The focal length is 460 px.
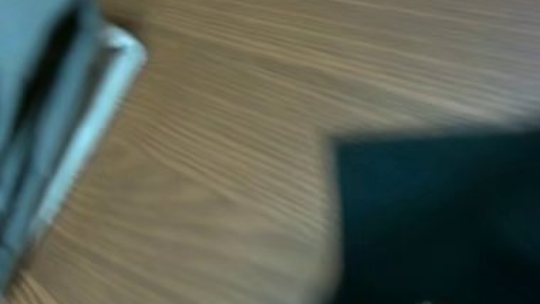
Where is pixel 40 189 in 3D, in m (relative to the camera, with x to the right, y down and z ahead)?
(-0.166, 0.027, 0.314)

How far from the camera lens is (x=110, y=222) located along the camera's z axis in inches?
12.05

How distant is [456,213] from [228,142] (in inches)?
5.11

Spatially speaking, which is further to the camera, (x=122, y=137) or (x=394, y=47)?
(x=122, y=137)

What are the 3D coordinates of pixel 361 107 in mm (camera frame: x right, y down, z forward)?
(48, -24, 257)

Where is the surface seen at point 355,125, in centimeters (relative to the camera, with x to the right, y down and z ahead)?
(4.4, -1.4, 25.5)

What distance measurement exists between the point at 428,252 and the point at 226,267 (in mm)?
107

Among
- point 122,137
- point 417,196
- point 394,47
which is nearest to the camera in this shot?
point 417,196

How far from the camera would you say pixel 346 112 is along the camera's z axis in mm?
259

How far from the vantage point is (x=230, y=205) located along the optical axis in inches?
10.76

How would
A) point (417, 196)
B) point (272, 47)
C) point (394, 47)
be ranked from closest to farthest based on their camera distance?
point (417, 196), point (394, 47), point (272, 47)

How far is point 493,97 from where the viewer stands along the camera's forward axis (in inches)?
9.16

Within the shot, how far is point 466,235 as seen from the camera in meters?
0.223

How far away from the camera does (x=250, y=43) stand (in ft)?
0.964

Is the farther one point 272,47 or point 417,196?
point 272,47

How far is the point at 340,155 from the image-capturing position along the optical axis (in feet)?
0.834

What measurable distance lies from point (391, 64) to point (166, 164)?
148mm

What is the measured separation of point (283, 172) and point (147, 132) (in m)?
0.106

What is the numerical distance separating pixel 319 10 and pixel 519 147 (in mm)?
128

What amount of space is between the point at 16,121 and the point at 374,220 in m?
0.229

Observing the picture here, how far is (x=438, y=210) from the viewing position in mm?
230

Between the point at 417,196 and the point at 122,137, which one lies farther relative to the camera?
the point at 122,137

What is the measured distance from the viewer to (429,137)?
0.239m
